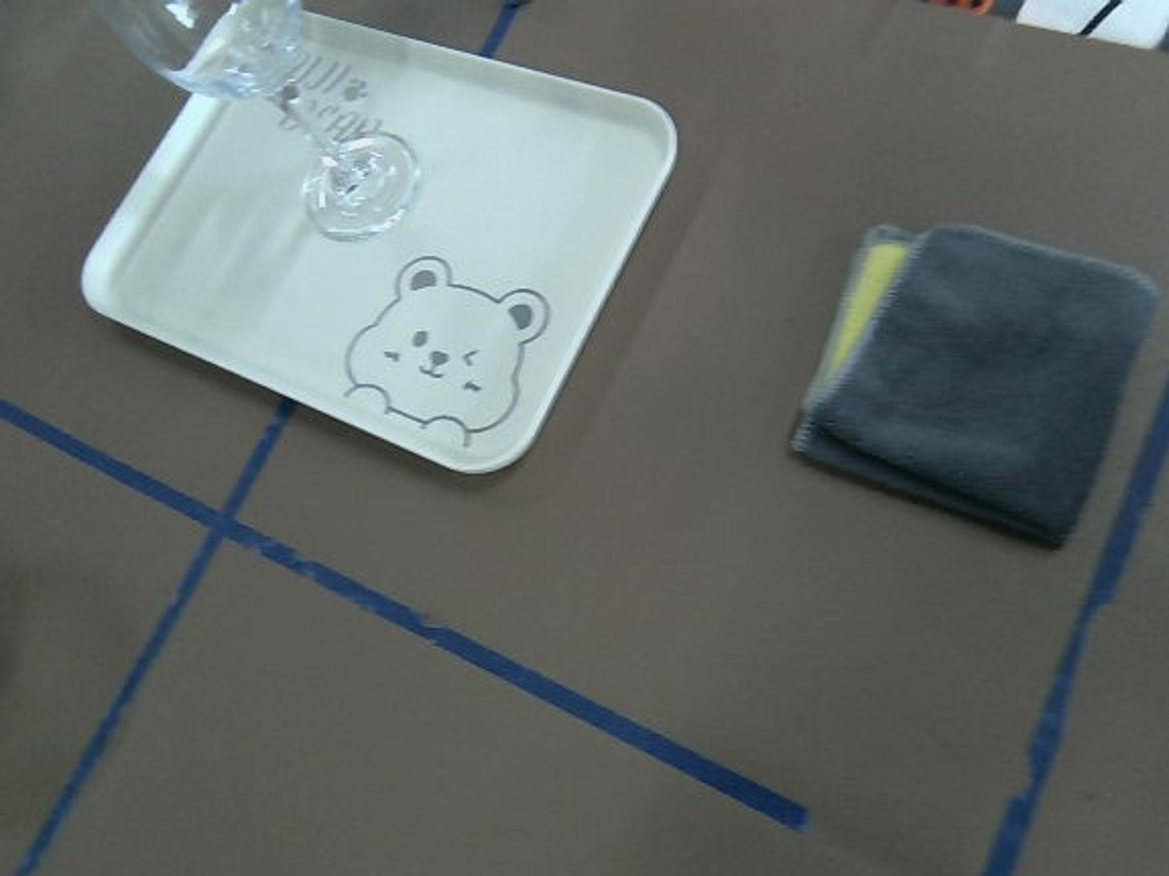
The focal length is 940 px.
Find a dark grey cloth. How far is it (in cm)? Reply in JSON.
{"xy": [974, 397], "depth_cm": 40.9}
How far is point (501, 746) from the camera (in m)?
0.420
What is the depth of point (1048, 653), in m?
0.382
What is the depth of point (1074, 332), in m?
0.408
